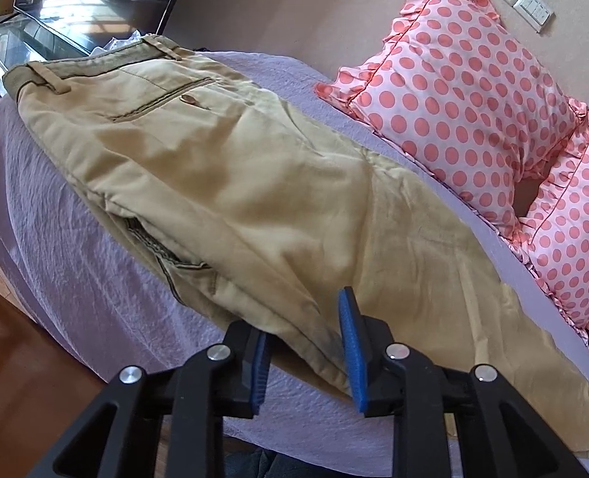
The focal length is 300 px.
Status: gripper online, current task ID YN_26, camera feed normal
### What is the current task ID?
YN_26

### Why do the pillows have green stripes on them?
The pillows don't have green stripes; they have pinkish-red dots on a pale pink background.

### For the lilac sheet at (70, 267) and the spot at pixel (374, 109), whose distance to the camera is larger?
The spot at pixel (374, 109).

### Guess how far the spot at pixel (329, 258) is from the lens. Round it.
15 cm.

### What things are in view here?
Tan trousers, a purple cover, spotted cushions and gripper fingers

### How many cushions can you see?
Two

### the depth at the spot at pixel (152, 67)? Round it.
19 cm.

